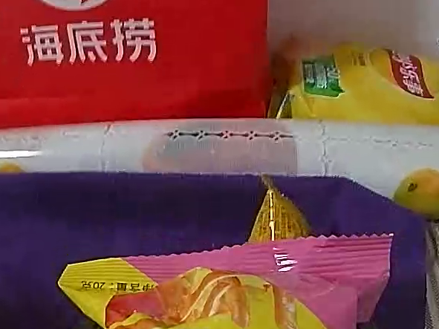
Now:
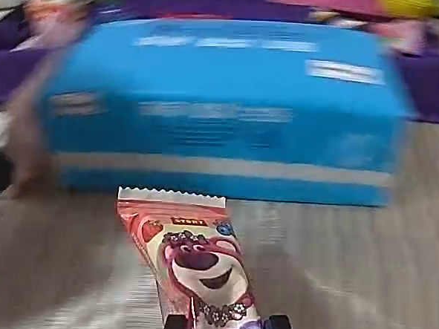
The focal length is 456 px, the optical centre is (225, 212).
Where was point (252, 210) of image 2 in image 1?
out of view
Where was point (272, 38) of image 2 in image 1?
out of view
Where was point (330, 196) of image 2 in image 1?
out of view
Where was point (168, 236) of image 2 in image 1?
out of view
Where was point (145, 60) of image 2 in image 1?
out of view
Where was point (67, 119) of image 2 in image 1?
out of view
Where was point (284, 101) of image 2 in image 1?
out of view
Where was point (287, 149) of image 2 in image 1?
out of view
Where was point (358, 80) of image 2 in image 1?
out of view
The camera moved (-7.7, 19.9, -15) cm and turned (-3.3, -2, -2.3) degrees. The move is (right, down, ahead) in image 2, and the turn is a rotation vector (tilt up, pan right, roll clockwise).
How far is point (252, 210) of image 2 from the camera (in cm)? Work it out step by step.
Same point in image 1: out of view, so can't triangulate
Estimated depth ≈ 20.8 cm
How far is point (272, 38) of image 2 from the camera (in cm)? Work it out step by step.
Same point in image 1: out of view, so can't triangulate
Estimated depth ≈ 21.0 cm
